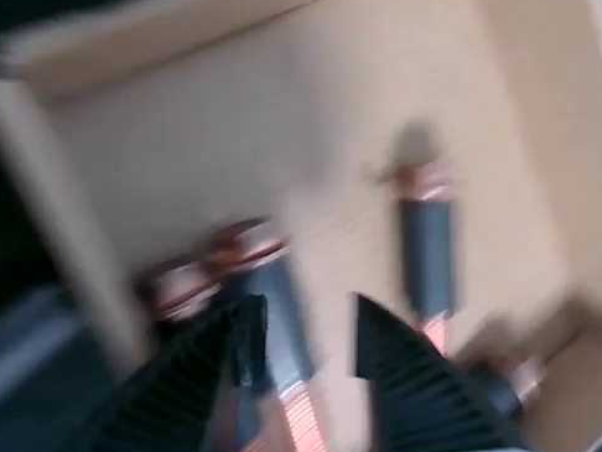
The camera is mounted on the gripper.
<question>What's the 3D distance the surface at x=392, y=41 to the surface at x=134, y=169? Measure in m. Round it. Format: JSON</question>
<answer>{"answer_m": 0.10}</answer>
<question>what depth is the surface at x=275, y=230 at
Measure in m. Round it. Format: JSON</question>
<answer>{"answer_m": 0.17}</answer>
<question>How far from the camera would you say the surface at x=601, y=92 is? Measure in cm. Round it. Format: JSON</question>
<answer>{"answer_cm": 19}</answer>
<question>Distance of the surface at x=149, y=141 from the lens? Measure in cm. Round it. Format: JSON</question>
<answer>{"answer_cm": 16}</answer>
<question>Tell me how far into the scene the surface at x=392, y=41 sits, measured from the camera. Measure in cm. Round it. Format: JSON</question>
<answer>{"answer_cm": 19}</answer>
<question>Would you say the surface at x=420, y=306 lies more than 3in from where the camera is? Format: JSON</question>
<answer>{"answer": true}</answer>
